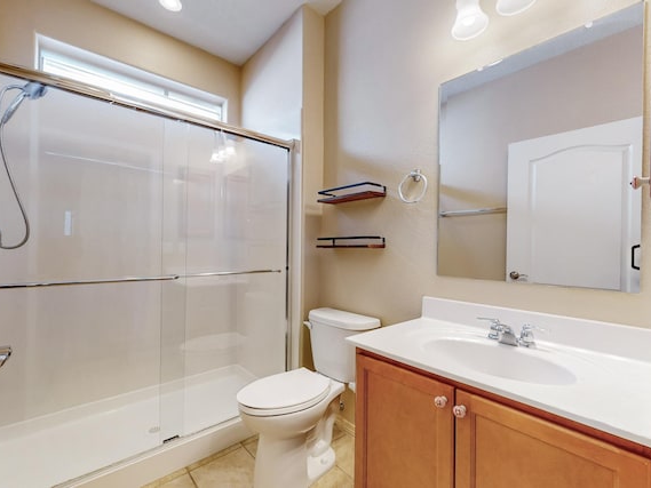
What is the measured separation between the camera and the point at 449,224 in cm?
146

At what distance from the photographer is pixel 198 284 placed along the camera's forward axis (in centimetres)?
224

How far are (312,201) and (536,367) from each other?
1500mm

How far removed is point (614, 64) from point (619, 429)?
113cm

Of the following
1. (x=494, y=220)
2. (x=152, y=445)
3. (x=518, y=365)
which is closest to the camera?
(x=518, y=365)

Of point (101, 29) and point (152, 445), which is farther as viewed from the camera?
point (101, 29)

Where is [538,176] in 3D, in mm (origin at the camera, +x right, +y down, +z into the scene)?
(835, -266, 1222)

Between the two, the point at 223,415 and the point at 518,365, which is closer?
the point at 518,365

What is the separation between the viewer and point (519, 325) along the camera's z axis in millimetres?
1219

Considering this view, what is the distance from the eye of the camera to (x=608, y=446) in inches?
26.2

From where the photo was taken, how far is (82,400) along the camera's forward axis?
1897 mm

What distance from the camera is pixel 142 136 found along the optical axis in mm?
2049

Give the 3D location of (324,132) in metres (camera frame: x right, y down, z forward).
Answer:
(-0.01, -0.78, 2.13)

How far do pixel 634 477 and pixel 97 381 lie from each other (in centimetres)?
253

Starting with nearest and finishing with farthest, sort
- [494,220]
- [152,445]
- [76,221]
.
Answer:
[494,220] < [152,445] < [76,221]

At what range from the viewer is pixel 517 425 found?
78 centimetres

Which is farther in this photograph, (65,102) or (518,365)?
(65,102)

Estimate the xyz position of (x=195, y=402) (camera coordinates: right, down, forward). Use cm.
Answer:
(-84, 102, 195)

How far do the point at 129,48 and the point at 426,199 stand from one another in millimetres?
2311

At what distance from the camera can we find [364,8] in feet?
6.13

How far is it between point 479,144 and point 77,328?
2520mm

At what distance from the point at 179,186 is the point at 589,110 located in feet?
7.31

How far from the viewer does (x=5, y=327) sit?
1686mm
